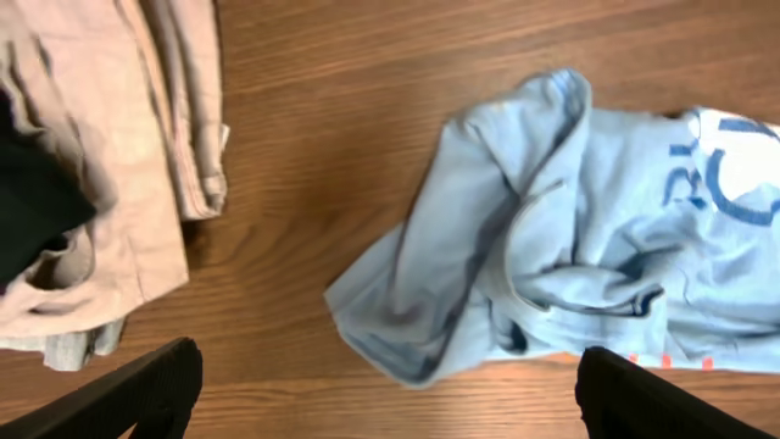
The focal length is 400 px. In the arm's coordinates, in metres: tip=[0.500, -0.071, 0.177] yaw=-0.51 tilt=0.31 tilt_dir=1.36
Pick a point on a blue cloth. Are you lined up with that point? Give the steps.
Blue cloth: at (586, 238)
Going straight down, the gripper lands at: (415, 229)
Offset right in the image ~ 0.103 m
Offset up in the image ~ 0.003 m
Image right, in the arm's axes = (cos(yaw), sin(yaw)) = (cos(-0.51), sin(-0.51)) = (0.873, -0.488)
Image up, in the arm's axes = (-sin(yaw), cos(yaw)) = (0.488, 0.873)
Move = offset right * image right + offset up * image up = 0.103 * (0.873, -0.488) + 0.003 * (0.488, 0.873) = (0.091, -0.048) m
Goal = tip + move = (0.500, -0.071) + (0.091, -0.048) = (0.591, -0.119) m
Distance to move = sqrt(0.091**2 + (-0.048)**2) = 0.103 m
Lined up (within 0.02 m)? 0.103 >= 0.02, so no
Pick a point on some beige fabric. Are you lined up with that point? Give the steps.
Beige fabric: at (123, 103)
Going straight down, the gripper lands at: (415, 229)
Offset right in the image ~ -0.162 m
Offset up in the image ~ 0.077 m
Image right, in the arm's axes = (cos(yaw), sin(yaw)) = (cos(-0.51), sin(-0.51)) = (0.873, -0.488)
Image up, in the arm's axes = (-sin(yaw), cos(yaw)) = (0.488, 0.873)
Move = offset right * image right + offset up * image up = -0.162 * (0.873, -0.488) + 0.077 * (0.488, 0.873) = (-0.104, 0.146) m
Goal = tip + move = (0.500, -0.071) + (-0.104, 0.146) = (0.396, 0.075) m
Distance to move = sqrt((-0.104)**2 + 0.146**2) = 0.179 m
Lined up (within 0.02 m)? 0.179 >= 0.02, so no
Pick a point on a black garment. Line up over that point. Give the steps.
Black garment: at (46, 207)
Going straight down, the gripper lands at: (415, 229)
Offset right in the image ~ -0.182 m
Offset up in the image ~ 0.021 m
Image right, in the arm's axes = (cos(yaw), sin(yaw)) = (cos(-0.51), sin(-0.51)) = (0.873, -0.488)
Image up, in the arm's axes = (-sin(yaw), cos(yaw)) = (0.488, 0.873)
Move = offset right * image right + offset up * image up = -0.182 * (0.873, -0.488) + 0.021 * (0.488, 0.873) = (-0.149, 0.107) m
Goal = tip + move = (0.500, -0.071) + (-0.149, 0.107) = (0.351, 0.036) m
Distance to move = sqrt((-0.149)**2 + 0.107**2) = 0.183 m
Lined up before the move (within 0.02 m)? 0.183 >= 0.02, so no
